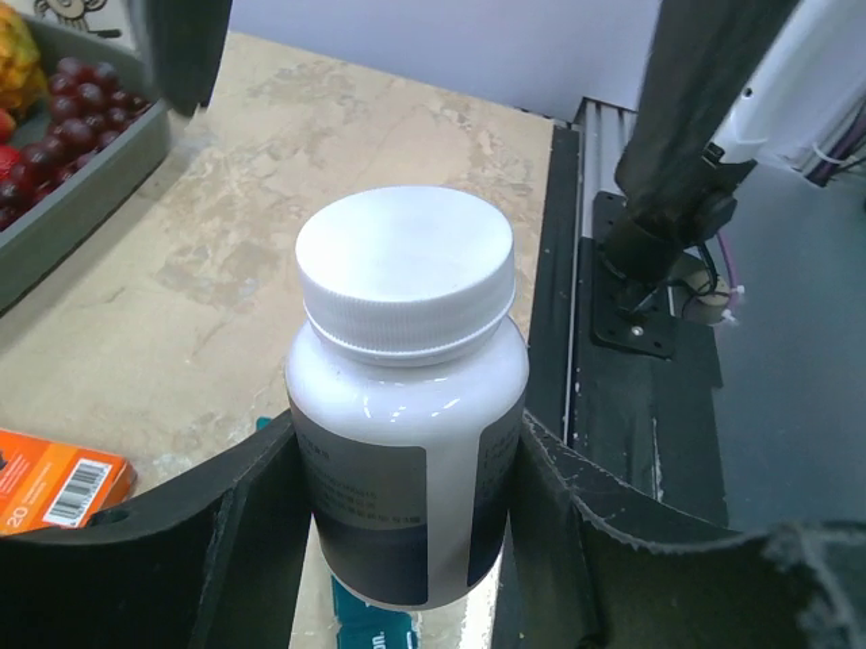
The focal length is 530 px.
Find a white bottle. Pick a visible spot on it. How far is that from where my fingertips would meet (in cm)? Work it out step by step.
Where the fingertips would meet: at (412, 415), depth ≈ 14.8 cm
White bottle: at (407, 407), depth ≈ 9.1 cm
Ahead = object depth − fingertip depth = 9.1 − 14.8 = -5.7 cm
Right of the fingertips ≈ 0.2 cm
Down from the fingertips ≈ -1.1 cm
Distance = √(ahead² + right² + down²) = √((-5.7)² + 0.2² + (-1.1)²) = 5.8 cm
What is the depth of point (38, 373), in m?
0.341
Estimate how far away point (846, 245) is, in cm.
57.8
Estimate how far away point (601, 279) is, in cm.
47.6
